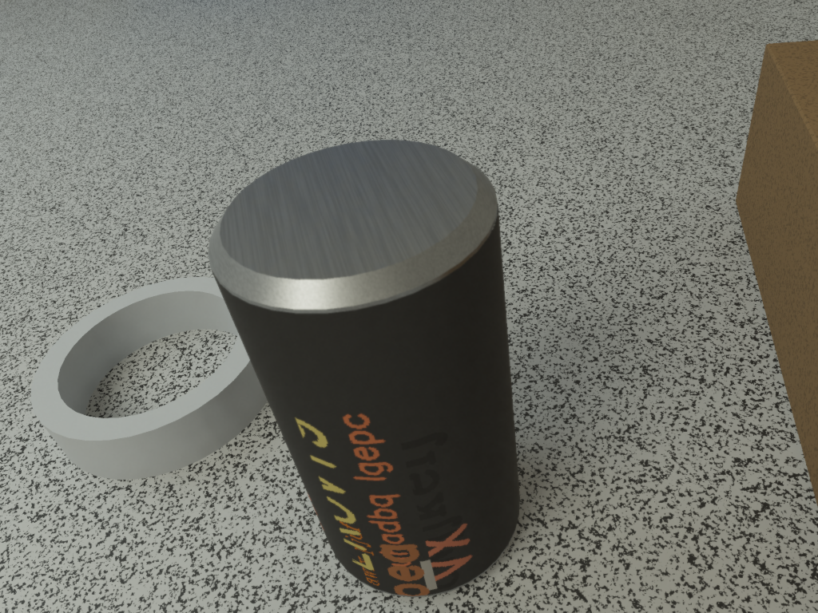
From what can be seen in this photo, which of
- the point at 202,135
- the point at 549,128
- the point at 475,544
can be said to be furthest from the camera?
the point at 202,135

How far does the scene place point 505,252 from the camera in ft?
1.074

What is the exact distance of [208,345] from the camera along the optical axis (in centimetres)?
30.7

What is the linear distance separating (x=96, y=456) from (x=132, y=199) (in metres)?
0.241

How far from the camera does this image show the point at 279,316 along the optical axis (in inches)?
5.00

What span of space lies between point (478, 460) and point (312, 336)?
62mm

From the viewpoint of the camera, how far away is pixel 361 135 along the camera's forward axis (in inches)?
18.11

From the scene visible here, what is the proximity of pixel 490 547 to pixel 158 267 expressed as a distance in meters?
0.257

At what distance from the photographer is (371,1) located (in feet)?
2.385

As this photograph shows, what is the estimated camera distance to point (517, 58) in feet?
1.729

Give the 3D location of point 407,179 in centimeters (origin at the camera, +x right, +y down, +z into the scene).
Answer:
(0.0, -2.9, 14.8)

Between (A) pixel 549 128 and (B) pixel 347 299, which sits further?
(A) pixel 549 128

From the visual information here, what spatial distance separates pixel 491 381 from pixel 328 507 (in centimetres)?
5.9

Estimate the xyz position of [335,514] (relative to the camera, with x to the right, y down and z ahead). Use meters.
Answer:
(-0.020, 0.056, 0.176)

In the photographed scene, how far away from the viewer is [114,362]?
0.305 meters

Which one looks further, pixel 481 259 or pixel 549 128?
pixel 549 128

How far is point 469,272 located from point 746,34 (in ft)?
1.576

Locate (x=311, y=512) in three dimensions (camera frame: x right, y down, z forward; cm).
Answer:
(-3.4, 7.2, 22.8)

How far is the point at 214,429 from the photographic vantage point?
0.251 meters

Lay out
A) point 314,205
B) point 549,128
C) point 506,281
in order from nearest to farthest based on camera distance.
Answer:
point 314,205, point 506,281, point 549,128

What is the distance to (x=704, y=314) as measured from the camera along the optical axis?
272mm

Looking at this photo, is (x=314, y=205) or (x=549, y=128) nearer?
(x=314, y=205)

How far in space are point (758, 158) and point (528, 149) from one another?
147 millimetres
